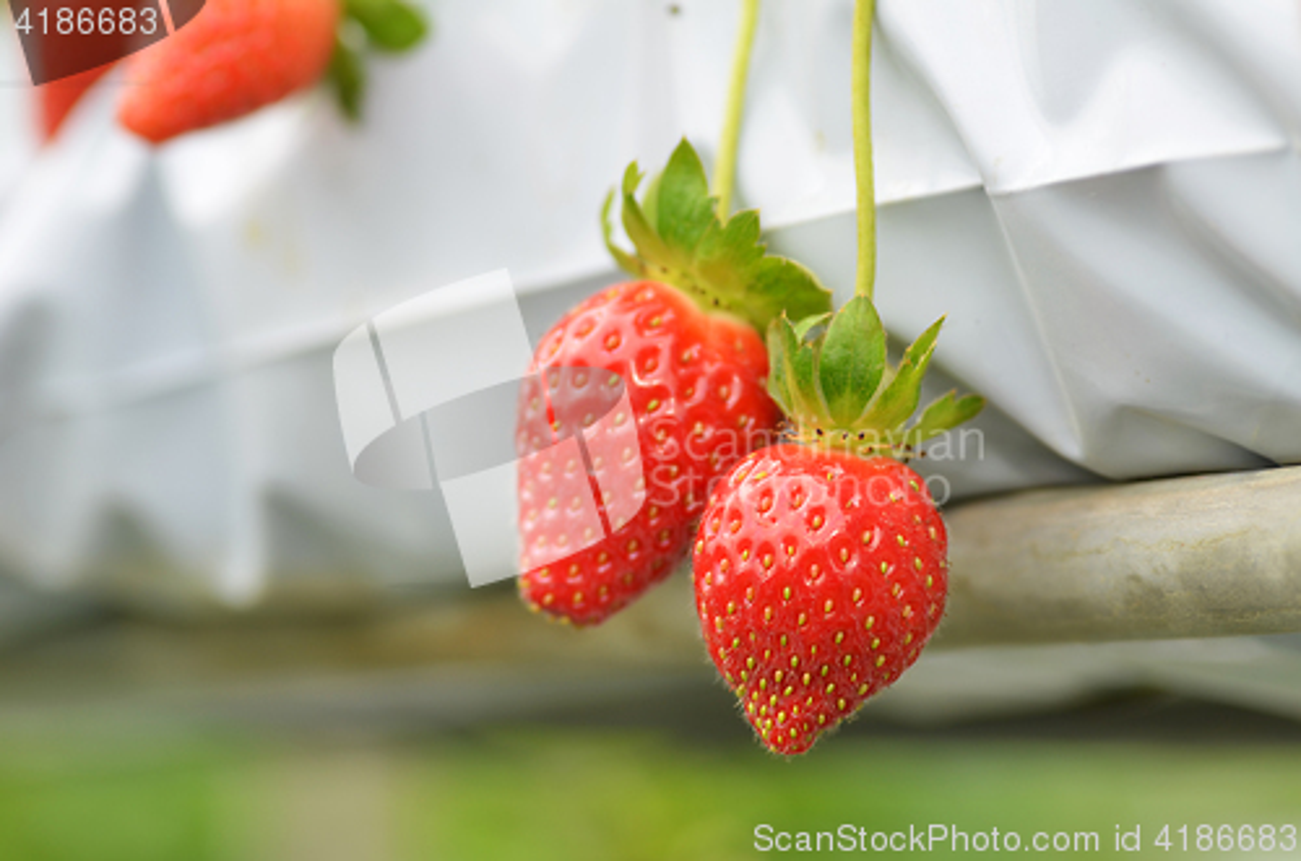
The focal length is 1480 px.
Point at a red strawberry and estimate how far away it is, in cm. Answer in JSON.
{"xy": [662, 404], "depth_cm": 16.5}
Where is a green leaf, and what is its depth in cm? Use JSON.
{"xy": [711, 248], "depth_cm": 16.5}
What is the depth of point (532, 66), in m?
0.210
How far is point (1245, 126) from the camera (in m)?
0.149
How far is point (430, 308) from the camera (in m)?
0.211
